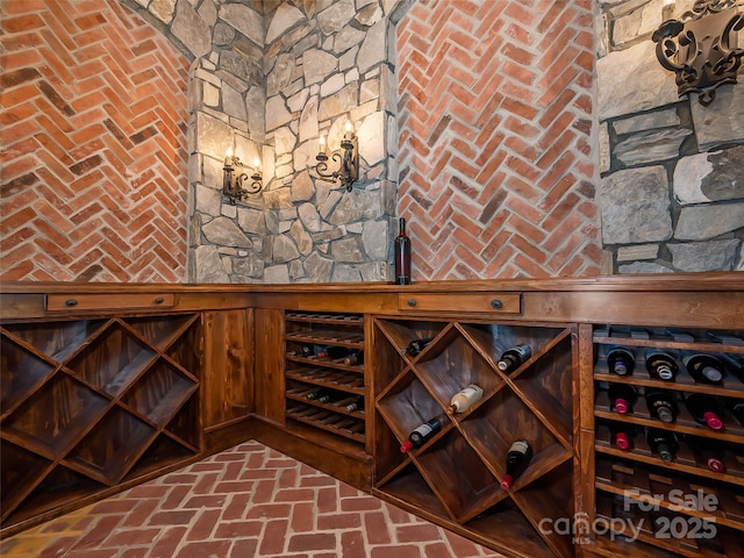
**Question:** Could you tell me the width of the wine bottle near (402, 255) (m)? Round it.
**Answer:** 0.07 m

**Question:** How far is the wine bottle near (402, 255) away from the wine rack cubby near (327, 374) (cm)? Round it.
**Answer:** 70 cm

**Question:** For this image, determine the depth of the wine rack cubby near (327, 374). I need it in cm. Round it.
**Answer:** 194 cm

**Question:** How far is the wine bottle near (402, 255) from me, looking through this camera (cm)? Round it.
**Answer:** 186 cm

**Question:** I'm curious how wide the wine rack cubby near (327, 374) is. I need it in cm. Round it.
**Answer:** 40 cm

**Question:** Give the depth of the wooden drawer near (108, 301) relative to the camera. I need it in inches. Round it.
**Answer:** 65 in

